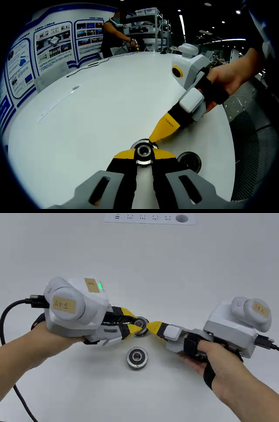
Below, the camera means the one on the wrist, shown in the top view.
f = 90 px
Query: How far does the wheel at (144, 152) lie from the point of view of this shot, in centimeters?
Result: 12.5
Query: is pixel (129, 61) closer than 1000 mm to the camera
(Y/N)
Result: Y
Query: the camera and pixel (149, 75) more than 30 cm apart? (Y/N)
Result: Y
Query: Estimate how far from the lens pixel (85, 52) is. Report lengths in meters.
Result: 1.642
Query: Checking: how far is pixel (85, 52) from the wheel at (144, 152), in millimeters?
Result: 2455
